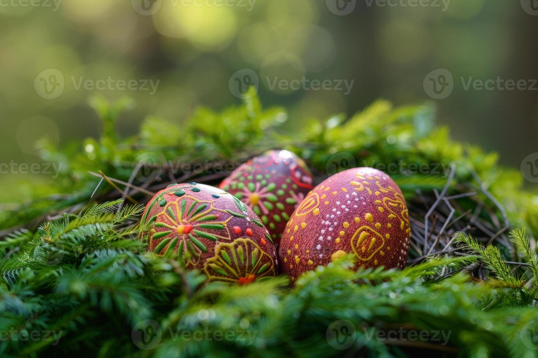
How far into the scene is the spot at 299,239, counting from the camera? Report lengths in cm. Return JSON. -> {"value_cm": 18.1}
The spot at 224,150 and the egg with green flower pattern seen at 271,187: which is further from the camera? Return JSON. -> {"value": "spot at 224,150"}
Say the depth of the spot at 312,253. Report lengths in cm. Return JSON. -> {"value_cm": 17.5}
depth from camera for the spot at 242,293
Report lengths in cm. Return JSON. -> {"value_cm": 13.0}
